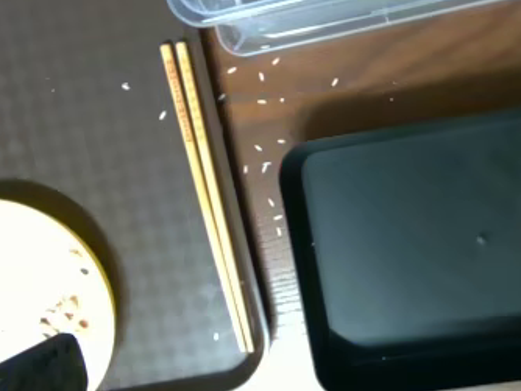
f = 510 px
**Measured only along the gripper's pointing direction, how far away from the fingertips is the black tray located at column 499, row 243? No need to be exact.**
~25 cm

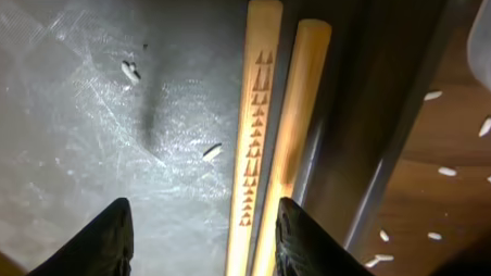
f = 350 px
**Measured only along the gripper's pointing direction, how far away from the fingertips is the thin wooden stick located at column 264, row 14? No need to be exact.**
~1 cm

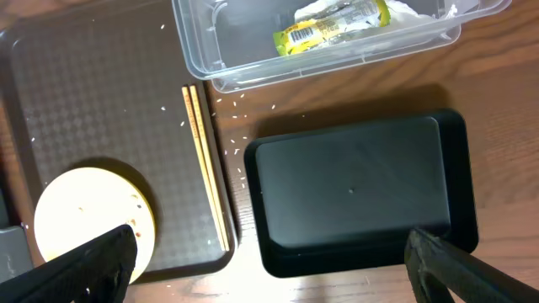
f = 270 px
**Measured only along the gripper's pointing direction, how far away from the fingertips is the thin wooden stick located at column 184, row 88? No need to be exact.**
~31 cm

